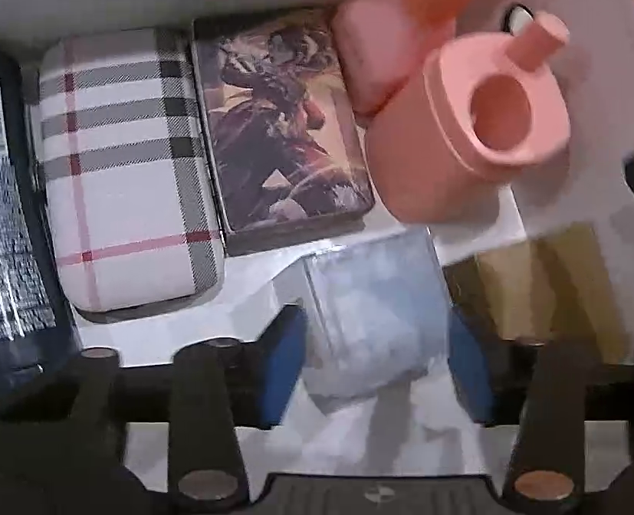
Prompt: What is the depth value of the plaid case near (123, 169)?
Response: 7.4 inches

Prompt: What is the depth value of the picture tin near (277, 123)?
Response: 8.0 inches

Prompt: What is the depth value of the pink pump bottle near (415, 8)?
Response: 7.2 inches

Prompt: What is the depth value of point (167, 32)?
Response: 8.0 inches

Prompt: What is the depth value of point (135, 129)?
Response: 7.5 inches

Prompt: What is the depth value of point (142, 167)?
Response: 7.5 inches

